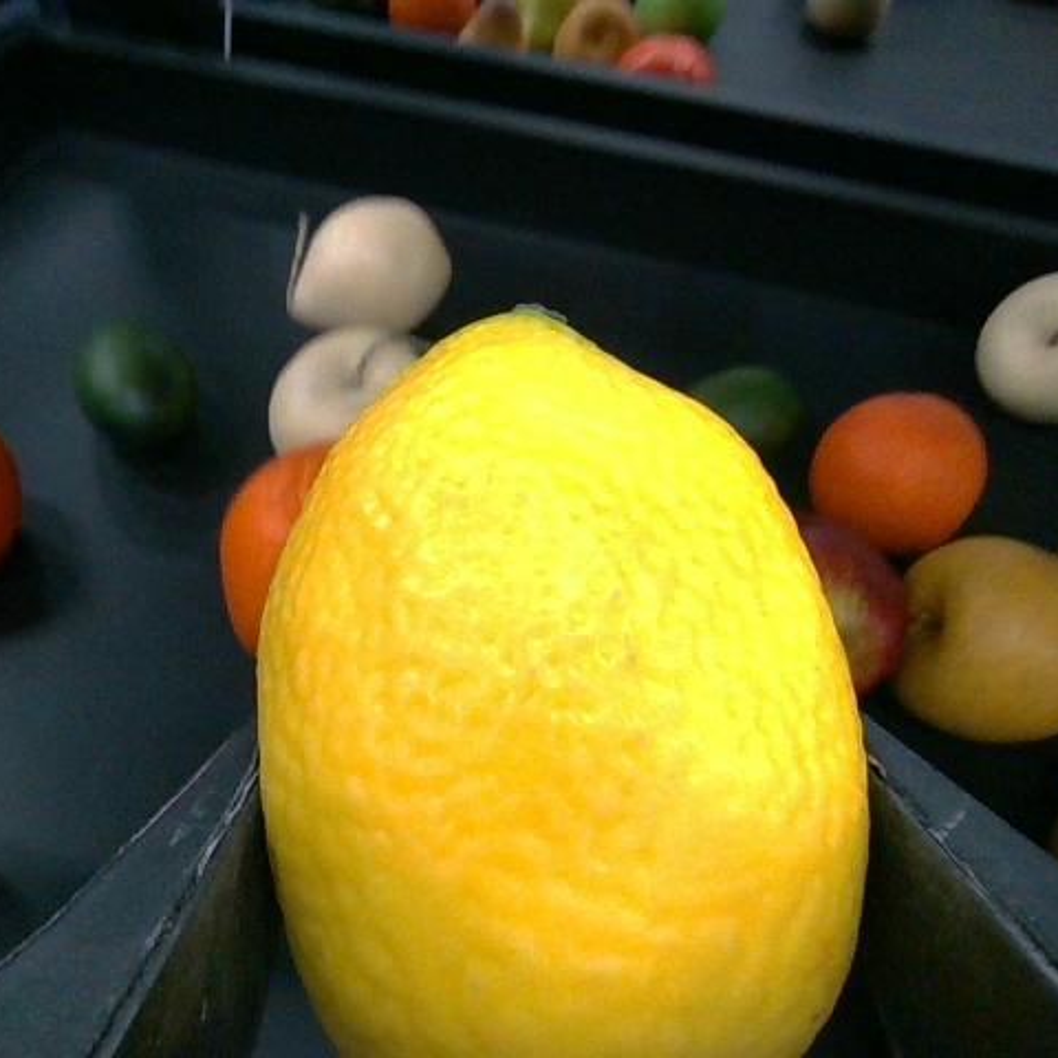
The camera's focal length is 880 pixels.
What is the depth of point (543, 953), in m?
0.064
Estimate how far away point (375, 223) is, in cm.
51.8
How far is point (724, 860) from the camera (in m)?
0.066
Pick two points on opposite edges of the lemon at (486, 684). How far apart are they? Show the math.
Real span ≈ 5.4 cm
Edge pixels: (258, 684), (849, 684)
Apparent span = 849 - 258 = 591 px
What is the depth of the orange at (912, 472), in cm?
42.1
